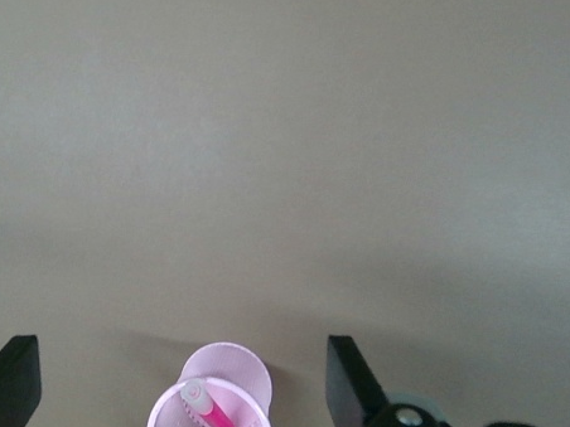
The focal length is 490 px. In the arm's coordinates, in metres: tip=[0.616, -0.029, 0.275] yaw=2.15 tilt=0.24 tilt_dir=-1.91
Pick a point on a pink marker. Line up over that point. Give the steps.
Pink marker: at (194, 396)
Going straight down, the gripper lands at: (250, 282)
Gap right in the image ≈ -0.030 m
Gap up in the image ≈ -0.065 m
Image right, in the arm's axes = (cos(yaw), sin(yaw)) = (cos(2.15), sin(2.15)) = (-0.547, 0.837)
Image up, in the arm's axes = (-sin(yaw), cos(yaw)) = (-0.837, -0.547)
Move = gap right * image right + gap up * image up = -0.030 * (-0.547, 0.837) + (-0.065) * (-0.837, -0.547) = (0.071, 0.010) m
Target = tip + move = (0.616, -0.029) + (0.071, 0.010) = (0.687, -0.019) m
Length of the move = sqrt(0.071^2 + 0.010^2) = 0.072 m
Lined up before the move (within 0.02 m)? 0.072 >= 0.02, so no
